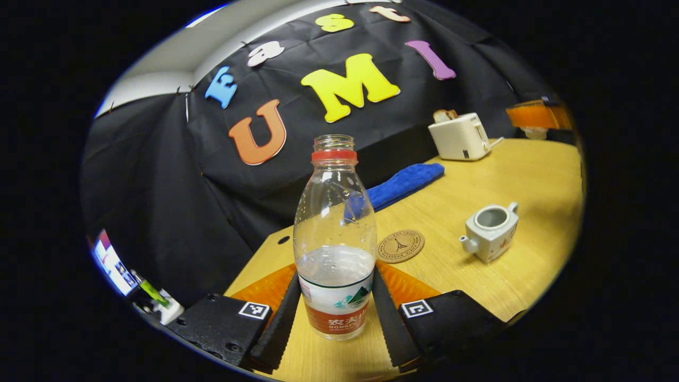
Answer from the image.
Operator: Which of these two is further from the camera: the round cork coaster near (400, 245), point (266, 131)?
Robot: point (266, 131)
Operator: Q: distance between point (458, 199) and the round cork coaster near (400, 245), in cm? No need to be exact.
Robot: 18
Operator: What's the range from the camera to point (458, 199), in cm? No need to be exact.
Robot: 30
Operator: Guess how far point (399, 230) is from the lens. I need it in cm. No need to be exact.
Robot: 32
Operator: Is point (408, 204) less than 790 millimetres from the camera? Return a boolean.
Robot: true
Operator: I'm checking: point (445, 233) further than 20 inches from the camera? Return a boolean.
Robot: false
